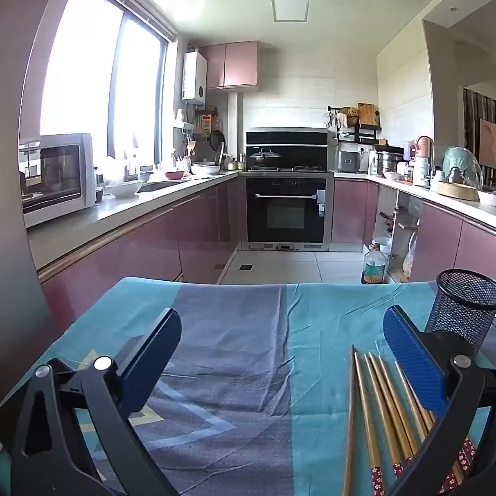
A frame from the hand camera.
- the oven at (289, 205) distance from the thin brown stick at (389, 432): 2321 millimeters
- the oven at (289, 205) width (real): 837 millimeters
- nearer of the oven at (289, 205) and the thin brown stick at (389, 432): the thin brown stick
